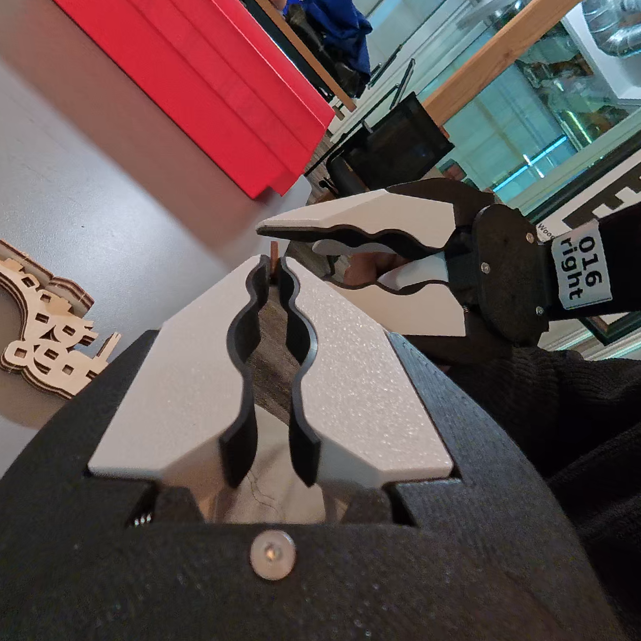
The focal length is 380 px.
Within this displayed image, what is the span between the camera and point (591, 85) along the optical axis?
4280 millimetres

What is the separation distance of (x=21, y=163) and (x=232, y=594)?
0.226m

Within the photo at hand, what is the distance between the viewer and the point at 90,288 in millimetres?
170

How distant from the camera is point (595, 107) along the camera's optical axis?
4430 mm

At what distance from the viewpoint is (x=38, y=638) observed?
1.65 inches

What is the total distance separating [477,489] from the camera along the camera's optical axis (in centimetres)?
6.7

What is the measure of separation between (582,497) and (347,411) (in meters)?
0.315

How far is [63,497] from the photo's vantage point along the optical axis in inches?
2.28

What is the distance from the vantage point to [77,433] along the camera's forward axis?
67 millimetres

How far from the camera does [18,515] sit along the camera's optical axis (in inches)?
2.16

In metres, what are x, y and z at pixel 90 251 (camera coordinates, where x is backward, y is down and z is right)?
(-0.182, -0.036, -0.119)

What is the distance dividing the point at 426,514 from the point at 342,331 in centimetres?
4.5

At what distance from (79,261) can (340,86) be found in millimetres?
1631

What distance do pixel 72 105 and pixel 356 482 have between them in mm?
303

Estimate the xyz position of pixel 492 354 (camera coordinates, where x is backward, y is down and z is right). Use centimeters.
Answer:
(-19.7, 1.6, 8.2)

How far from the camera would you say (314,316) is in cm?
10.2

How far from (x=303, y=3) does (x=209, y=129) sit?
1447 mm

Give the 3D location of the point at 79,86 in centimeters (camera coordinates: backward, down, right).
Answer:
(-25.5, -17.6, -18.1)
